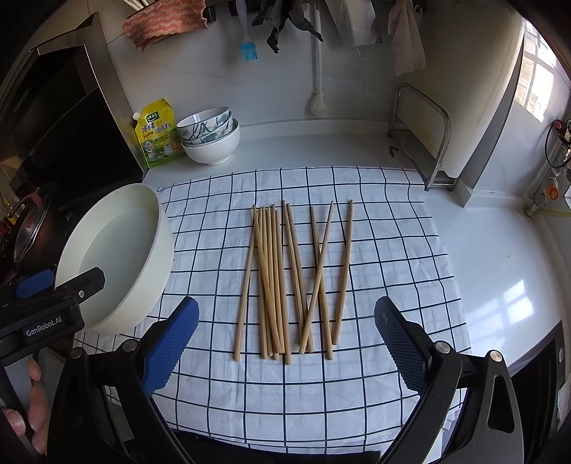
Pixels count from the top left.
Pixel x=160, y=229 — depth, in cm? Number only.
26.5
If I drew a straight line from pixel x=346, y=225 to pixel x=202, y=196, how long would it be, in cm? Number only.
27.2
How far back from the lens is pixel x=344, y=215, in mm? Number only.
349
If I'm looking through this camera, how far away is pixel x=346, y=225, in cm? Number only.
33.9
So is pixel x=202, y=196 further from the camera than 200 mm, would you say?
Yep
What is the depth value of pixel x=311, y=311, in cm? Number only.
25.9
